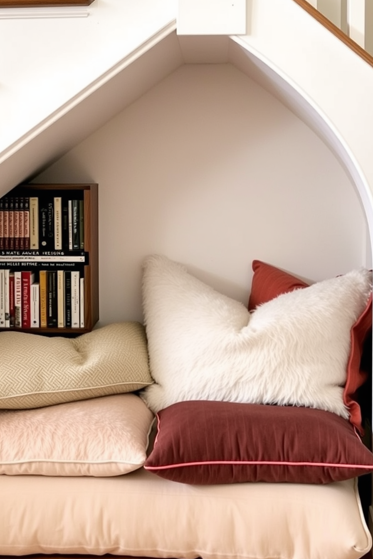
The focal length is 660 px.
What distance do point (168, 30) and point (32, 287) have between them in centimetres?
113

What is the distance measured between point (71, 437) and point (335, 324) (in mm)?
923

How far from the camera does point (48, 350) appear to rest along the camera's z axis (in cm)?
227

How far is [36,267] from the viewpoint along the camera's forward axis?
100 inches

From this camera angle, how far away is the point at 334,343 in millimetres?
2173

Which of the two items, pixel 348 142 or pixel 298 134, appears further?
pixel 298 134

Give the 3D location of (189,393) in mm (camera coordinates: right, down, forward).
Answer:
(11, 381, 2202)

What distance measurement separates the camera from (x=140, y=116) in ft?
8.68

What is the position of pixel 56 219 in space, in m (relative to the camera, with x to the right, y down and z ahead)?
(-0.50, -0.23, 2.52)

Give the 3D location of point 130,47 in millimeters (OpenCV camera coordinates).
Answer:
(-161, -670, 1898)

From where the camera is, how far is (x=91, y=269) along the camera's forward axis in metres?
2.54

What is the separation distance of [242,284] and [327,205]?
1.51ft

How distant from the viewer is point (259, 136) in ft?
8.63

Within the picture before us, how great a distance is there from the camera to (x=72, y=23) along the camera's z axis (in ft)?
6.24

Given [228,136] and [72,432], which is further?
[228,136]

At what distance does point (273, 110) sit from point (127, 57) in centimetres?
87

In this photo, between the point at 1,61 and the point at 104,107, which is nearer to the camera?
the point at 1,61

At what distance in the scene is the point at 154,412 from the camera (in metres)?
2.29

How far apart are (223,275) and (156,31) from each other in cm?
109

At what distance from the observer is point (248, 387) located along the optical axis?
2.16 meters

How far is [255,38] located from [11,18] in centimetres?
71
